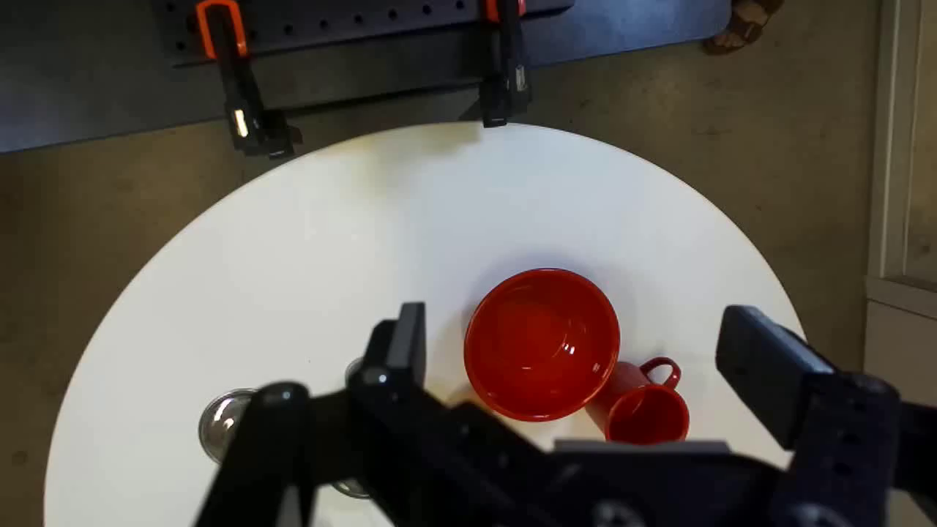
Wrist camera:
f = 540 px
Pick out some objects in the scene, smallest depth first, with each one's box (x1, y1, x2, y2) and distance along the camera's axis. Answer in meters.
1. red bowl: [464, 269, 619, 422]; 0.591 m
2. red mug: [586, 357, 689, 445]; 0.592 m

